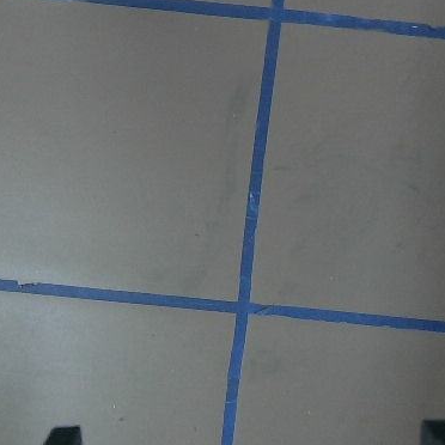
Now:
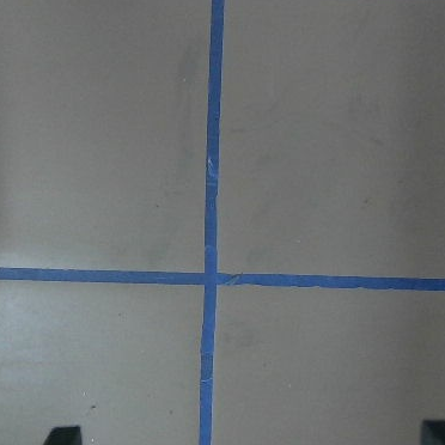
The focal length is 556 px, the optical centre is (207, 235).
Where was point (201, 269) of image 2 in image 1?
[235, 298]
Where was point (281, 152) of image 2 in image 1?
[322, 192]
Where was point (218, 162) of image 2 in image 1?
[259, 197]
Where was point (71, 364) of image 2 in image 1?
[103, 378]
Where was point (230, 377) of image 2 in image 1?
[254, 401]
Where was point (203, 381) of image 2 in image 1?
[229, 402]
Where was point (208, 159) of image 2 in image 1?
[250, 194]
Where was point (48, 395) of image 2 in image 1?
[80, 405]
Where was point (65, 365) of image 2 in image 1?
[98, 379]
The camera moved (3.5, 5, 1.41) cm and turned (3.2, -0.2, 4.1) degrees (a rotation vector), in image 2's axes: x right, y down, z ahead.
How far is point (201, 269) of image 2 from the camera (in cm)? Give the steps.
Match in image 1: (235, 298)
Lens distortion: small
With the camera's turn undone = (235, 298) rotated by (-3.2, 0.2, -4.1) degrees = (243, 327)
Disparity in y = 327 − 269 = 58 px
Pixels from centre = 327 − 235 = 92 px
Depth = (focal length × move down − pixels from centre × move ahead) ÷ disparity = (556 × 5 − 92 × 1.41) ÷ 58 = (2780 − 129.72) ÷ 58 = 2650.28 ÷ 58 = 45.7 cm
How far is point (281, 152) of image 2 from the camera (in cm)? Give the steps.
Match in image 1: (322, 192)
Lens distortion: small
With the camera's turn undone = (322, 192) rotated by (-3.2, 0.2, -4.1) degrees = (321, 215)
Disparity in y = 215 − 152 = 63 px
Pixels from centre = 215 − 235 = -20 px
Depth = (focal length × move down − pixels from centre × move ahead) ÷ disparity = (556 × 5 − (-20) × 1.41) ÷ 63 = (2780 − (-28.2)) ÷ 63 = 2808.2 ÷ 63 = 44.6 cm
